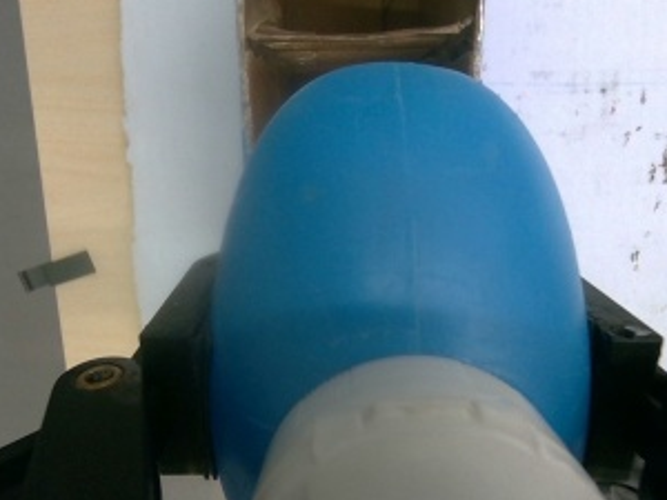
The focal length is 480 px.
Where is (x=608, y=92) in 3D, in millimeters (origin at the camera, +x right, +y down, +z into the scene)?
(211, -121, 372)

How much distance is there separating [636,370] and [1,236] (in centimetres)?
118.6

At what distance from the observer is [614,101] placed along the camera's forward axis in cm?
37.3

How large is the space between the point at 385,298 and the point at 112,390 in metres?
0.040

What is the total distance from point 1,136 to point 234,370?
3.694ft

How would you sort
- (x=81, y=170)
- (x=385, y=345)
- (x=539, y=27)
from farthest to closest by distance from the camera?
(x=81, y=170), (x=539, y=27), (x=385, y=345)

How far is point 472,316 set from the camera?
2.71 inches

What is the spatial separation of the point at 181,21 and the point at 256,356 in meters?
0.359

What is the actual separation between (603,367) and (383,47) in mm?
197

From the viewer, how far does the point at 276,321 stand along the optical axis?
0.071 metres

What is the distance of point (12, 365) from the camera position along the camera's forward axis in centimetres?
106.0

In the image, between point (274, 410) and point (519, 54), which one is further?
point (519, 54)

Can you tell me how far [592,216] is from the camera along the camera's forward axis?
392mm

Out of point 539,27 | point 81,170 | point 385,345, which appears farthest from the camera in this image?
point 81,170

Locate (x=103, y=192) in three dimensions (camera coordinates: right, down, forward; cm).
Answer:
(-19.1, -4.8, 39.3)

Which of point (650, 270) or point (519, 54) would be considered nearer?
point (519, 54)

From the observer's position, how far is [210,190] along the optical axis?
0.384 meters

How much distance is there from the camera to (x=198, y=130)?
37.4 cm

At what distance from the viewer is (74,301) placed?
1.364 feet

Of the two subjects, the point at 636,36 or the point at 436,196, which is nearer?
the point at 436,196

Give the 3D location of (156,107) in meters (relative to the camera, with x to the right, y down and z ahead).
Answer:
(-0.138, -0.111, 0.371)

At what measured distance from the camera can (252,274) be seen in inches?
2.93

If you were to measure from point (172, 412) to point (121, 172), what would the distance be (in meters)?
0.359
